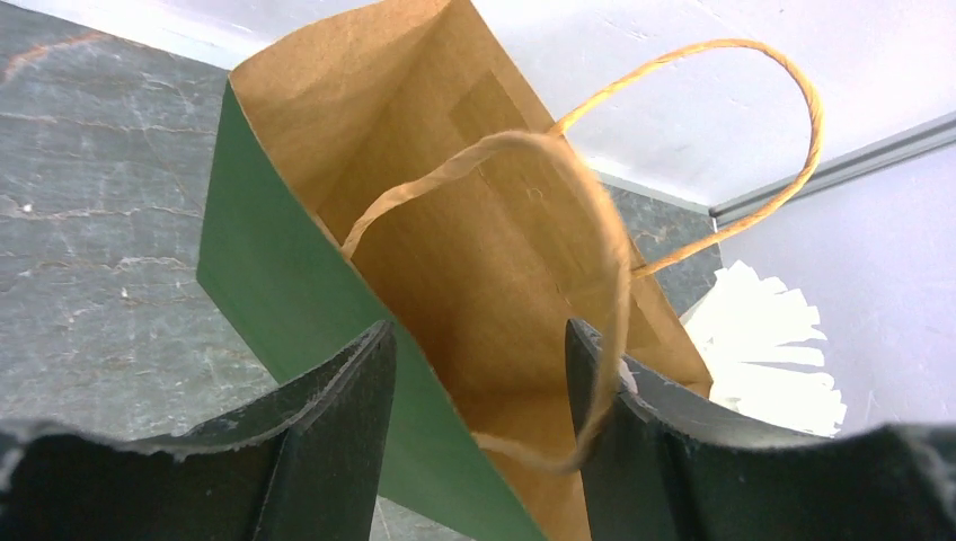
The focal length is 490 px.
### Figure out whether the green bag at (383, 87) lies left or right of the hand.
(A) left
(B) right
A

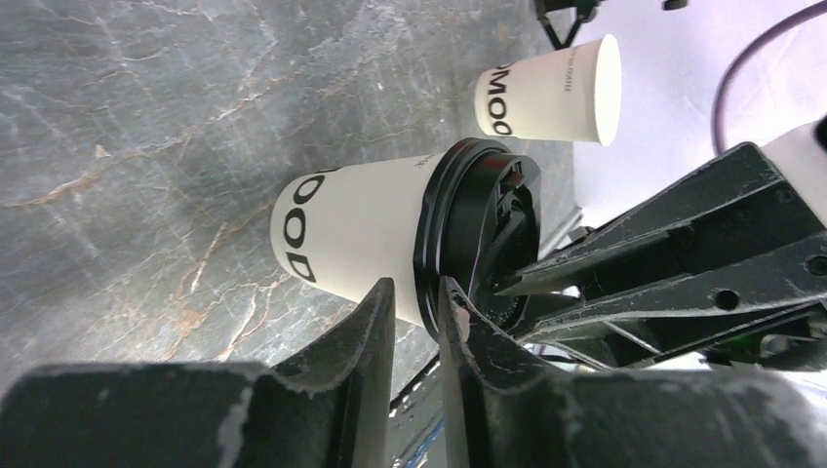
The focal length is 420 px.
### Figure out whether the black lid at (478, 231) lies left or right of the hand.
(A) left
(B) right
B

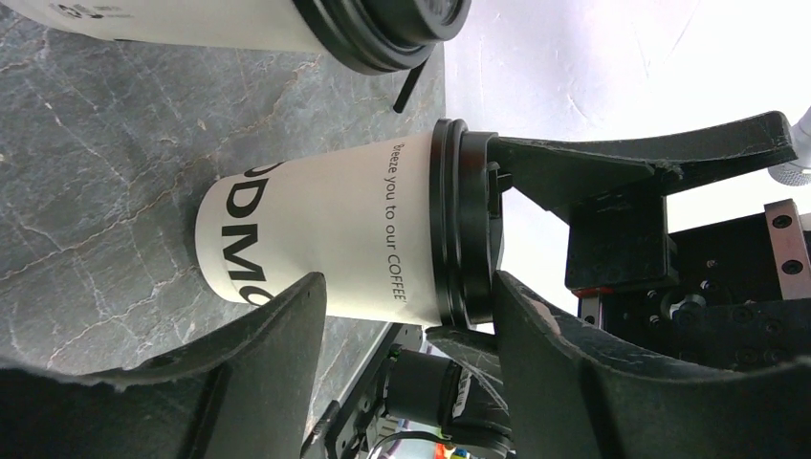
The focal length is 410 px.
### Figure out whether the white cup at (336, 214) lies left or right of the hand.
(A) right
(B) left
B

